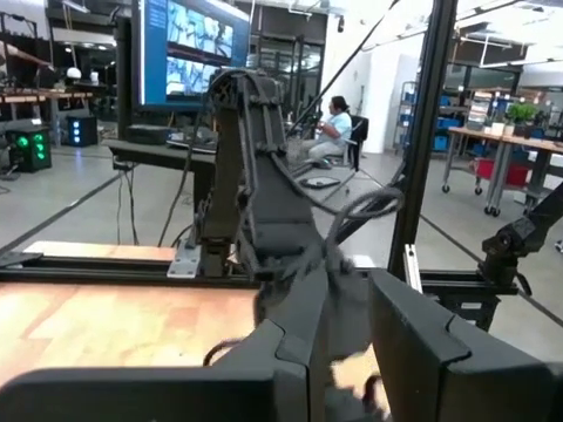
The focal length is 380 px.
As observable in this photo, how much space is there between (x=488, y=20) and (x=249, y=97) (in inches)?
230.68

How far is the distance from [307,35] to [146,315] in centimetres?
542.4

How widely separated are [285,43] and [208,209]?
5.18 m

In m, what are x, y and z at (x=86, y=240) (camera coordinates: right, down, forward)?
(-1.361, 0.211, 2.745)

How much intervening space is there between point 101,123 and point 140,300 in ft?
19.09

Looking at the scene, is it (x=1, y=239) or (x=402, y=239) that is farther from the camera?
(x=1, y=239)

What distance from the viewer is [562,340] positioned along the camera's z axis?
199.9 centimetres

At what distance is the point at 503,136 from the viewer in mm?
4017

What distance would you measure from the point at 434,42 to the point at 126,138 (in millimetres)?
1042

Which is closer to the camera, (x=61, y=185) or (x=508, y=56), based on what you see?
(x=61, y=185)

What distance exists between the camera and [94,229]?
116.51 inches

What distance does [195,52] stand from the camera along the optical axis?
135.7cm

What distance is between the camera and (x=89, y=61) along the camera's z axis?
5.52m

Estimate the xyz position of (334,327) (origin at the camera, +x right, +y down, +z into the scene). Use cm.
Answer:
(3.4, 7.4, 23.7)

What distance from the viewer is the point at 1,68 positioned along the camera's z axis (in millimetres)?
4505

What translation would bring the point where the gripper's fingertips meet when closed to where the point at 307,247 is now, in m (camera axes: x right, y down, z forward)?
(0.005, 0.012, 0.217)

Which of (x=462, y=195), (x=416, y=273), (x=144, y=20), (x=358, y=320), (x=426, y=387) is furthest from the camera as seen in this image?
(x=462, y=195)

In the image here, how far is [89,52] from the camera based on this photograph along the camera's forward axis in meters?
5.50

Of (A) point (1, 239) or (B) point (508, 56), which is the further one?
(B) point (508, 56)

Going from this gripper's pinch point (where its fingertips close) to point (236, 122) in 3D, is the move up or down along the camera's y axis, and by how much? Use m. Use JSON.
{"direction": "up", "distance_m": 0.138}

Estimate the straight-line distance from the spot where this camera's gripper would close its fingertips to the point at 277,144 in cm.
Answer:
29.1

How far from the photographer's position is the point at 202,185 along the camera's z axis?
3.960 feet

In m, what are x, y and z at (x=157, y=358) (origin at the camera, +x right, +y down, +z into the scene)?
(-0.166, 0.198, 0.520)

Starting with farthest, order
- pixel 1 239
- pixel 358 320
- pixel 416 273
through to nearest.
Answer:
pixel 1 239, pixel 416 273, pixel 358 320

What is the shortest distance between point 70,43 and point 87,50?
202 mm

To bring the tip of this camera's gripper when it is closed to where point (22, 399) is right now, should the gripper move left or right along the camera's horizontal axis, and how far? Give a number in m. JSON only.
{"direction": "left", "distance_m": 0.043}

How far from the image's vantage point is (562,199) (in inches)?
25.26
